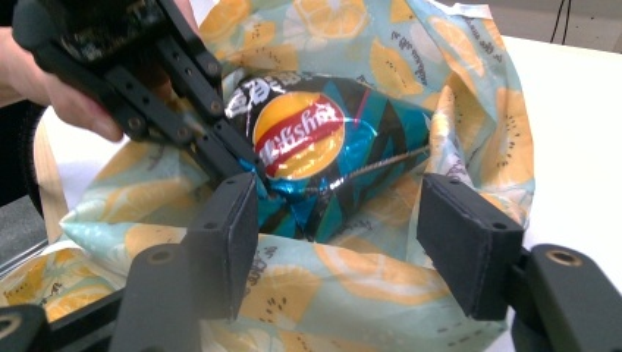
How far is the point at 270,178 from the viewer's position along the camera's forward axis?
0.185m

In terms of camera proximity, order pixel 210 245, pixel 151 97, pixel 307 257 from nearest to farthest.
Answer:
pixel 210 245 < pixel 307 257 < pixel 151 97

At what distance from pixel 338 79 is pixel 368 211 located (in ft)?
0.287

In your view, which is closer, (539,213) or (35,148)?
(539,213)

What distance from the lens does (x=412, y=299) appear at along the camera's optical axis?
0.088 meters

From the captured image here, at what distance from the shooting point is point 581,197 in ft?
0.715

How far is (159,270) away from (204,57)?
5.77 inches

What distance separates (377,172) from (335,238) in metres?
0.048

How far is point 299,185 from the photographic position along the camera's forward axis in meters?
0.181

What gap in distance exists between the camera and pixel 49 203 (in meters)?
0.322

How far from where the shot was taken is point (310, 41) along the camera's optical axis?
0.215 metres

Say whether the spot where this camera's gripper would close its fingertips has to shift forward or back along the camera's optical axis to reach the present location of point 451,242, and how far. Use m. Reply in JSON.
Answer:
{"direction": "back", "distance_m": 0.032}

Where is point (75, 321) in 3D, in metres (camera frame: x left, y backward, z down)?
(0.045, -0.060, 0.028)

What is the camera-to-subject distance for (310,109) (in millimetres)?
197

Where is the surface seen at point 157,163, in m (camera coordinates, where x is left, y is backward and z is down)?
(0.087, -0.180, -0.007)

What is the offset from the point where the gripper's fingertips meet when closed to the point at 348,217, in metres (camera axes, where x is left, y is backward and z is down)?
(-0.014, -0.082, 0.019)

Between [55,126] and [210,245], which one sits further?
[55,126]

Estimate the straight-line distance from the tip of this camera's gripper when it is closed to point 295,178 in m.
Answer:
0.072

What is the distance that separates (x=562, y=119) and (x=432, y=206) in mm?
271

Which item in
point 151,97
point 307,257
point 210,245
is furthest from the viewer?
point 151,97

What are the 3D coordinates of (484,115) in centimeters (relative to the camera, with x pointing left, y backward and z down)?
(-9.0, -16.5, -3.1)

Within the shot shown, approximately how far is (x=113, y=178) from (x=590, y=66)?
445 mm

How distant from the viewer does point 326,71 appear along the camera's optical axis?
218mm

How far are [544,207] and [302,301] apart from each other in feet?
0.673

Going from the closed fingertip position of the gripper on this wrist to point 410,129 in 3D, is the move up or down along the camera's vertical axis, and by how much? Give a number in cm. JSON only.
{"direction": "up", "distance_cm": 3.4}

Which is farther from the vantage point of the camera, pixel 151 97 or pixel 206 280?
pixel 151 97

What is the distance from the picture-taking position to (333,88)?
0.665 ft
